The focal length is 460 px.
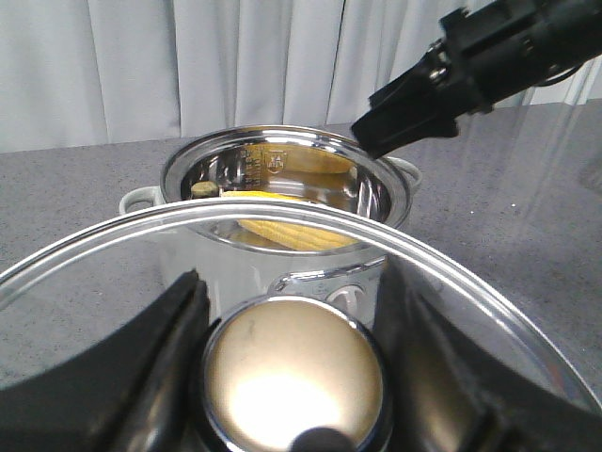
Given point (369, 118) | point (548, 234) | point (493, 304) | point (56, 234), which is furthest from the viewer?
point (548, 234)

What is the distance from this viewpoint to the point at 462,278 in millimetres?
177

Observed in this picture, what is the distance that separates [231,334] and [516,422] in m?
0.06

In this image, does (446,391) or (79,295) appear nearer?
(446,391)

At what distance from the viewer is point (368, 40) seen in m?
0.84

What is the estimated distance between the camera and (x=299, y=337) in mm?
98

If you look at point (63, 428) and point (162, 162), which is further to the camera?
point (162, 162)

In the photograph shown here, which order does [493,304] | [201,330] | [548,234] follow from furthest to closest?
[548,234] > [493,304] > [201,330]

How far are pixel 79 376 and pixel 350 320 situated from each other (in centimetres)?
5.5

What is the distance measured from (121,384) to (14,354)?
412mm

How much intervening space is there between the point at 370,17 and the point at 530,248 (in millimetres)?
473

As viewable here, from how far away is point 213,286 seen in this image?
241 millimetres

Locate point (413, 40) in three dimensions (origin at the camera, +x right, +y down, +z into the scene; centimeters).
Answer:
(21.2, -31.4, 88.3)

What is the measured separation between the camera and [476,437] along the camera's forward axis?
69 millimetres

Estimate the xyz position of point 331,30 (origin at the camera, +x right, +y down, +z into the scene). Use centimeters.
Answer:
(5.1, -30.1, 80.1)

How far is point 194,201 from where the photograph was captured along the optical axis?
0.19m

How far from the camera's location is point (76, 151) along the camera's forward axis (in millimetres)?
725

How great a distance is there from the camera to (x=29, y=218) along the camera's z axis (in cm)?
57.0

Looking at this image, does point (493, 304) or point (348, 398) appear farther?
point (493, 304)

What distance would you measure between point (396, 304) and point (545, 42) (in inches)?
9.47

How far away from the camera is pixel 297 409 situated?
3.40 inches

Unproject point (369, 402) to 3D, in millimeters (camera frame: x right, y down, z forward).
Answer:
(13, 38, 89)

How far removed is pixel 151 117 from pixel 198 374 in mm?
725
